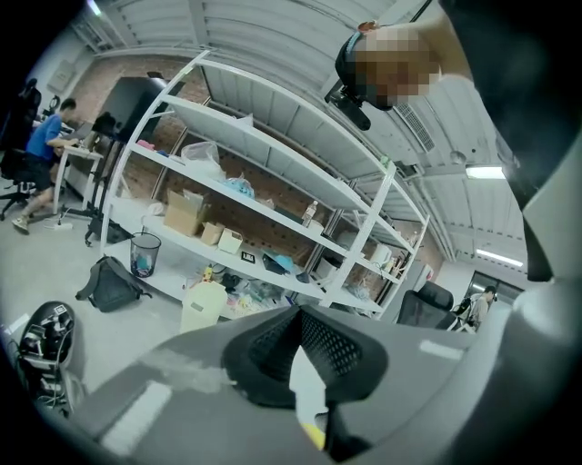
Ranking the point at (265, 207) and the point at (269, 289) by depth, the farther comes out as the point at (269, 289).
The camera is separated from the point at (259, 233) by 143 cm.
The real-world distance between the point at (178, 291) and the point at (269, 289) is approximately 78 cm.
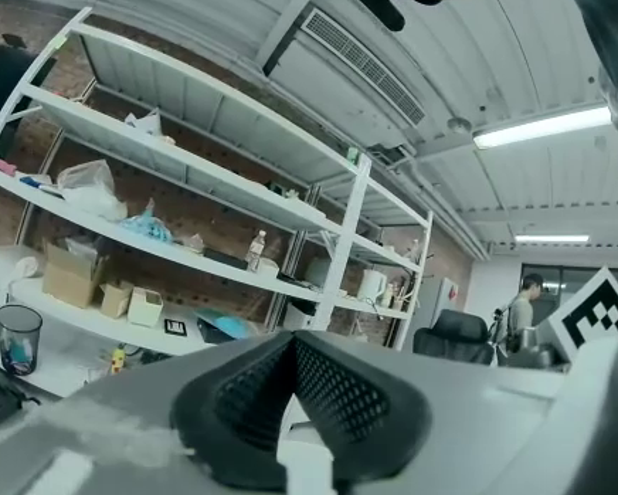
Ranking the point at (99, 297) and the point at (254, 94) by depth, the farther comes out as the point at (254, 94).
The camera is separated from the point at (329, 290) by 122 cm.
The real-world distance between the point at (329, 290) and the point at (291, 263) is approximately 53 cm.
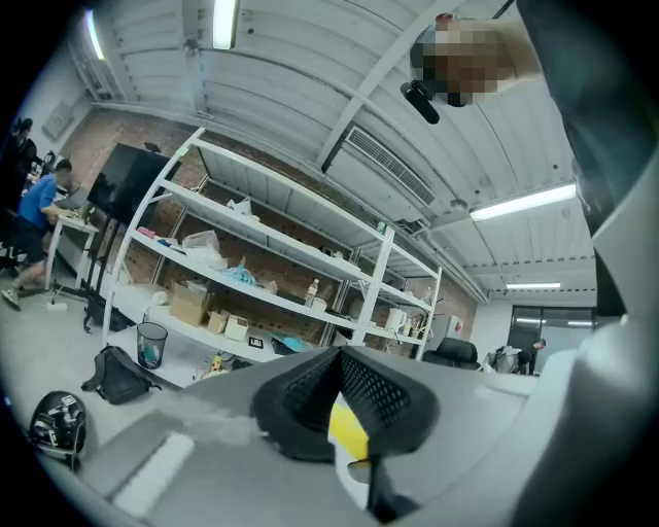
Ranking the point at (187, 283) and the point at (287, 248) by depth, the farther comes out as the point at (287, 248).
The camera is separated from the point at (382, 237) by 134 cm.
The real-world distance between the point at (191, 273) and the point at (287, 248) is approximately 102 cm.
